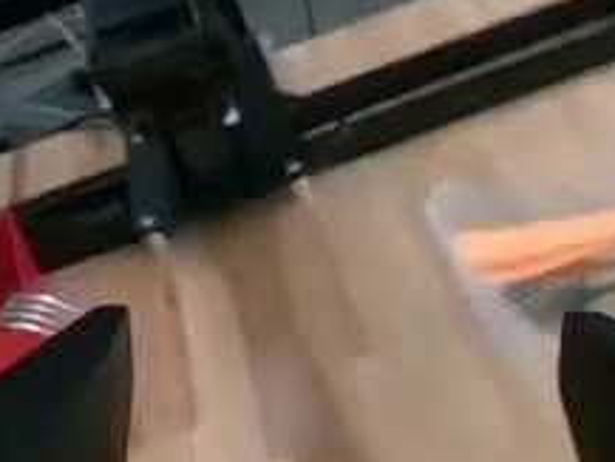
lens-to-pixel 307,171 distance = 64 cm
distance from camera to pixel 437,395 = 48 cm
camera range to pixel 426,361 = 49 cm
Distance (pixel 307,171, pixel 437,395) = 22 cm
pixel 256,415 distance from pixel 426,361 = 10 cm
